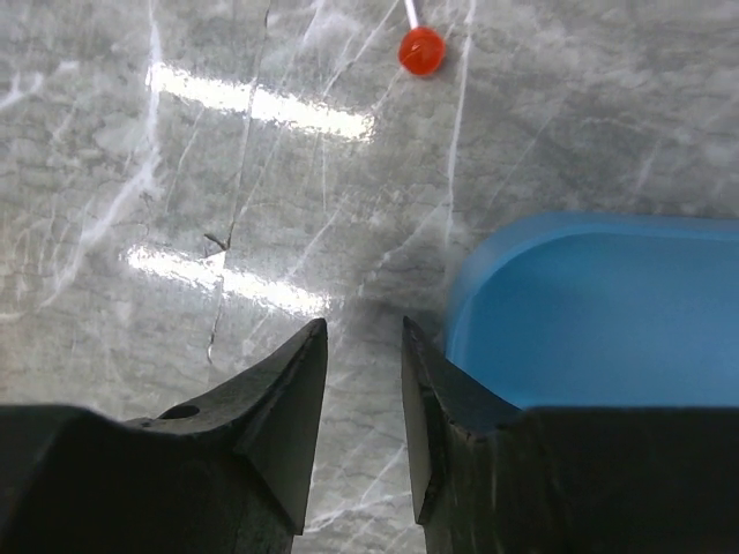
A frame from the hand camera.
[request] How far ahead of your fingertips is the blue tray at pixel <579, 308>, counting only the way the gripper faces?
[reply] approximately 0.5 inches
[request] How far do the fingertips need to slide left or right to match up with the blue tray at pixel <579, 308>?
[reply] right: 3.0 inches
